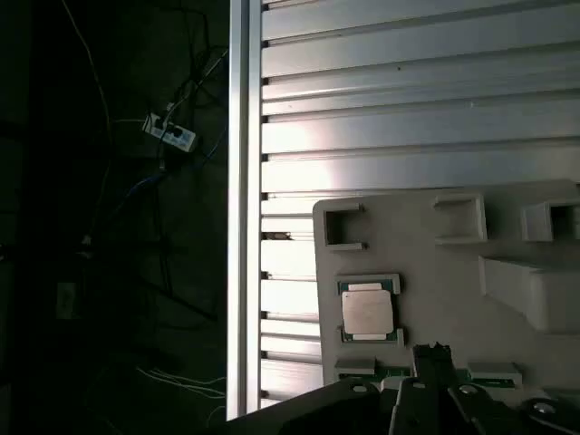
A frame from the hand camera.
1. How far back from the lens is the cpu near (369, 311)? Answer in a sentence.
The distance between the camera and the cpu near (369, 311) comes out to 0.31 meters.
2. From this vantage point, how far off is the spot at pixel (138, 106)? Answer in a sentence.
In this image, the depth of the spot at pixel (138, 106) is roughly 1.42 meters.
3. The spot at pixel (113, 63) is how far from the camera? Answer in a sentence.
The distance between the lens and the spot at pixel (113, 63) is 1.50 meters.
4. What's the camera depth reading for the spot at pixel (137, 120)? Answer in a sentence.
In this image, the depth of the spot at pixel (137, 120) is roughly 1.42 meters.
